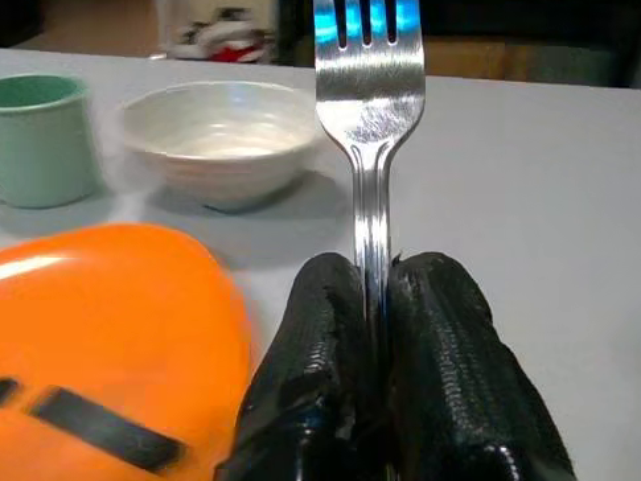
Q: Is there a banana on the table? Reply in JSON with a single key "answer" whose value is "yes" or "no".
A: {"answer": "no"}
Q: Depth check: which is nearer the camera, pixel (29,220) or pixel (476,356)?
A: Pixel (476,356)
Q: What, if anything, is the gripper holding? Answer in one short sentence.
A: The gripper is holding a metal fork.
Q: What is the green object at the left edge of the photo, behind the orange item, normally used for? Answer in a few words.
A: Holding drinks
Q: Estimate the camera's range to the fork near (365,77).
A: 118 millimetres
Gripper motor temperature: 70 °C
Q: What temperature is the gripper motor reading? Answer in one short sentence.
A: The gripper motor temperature is 70 °C.
